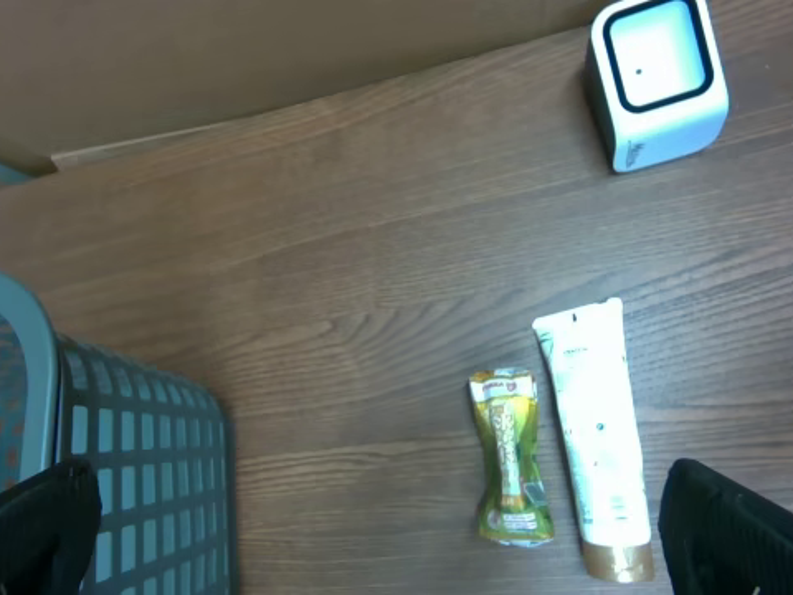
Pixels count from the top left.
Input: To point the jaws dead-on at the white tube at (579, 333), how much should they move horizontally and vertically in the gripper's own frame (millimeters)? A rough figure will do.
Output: right: 173 millimetres / down: 150 millimetres
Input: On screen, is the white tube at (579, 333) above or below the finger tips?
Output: above
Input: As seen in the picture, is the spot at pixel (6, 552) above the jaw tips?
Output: no
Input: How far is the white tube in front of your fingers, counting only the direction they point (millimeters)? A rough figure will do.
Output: approximately 317 millimetres
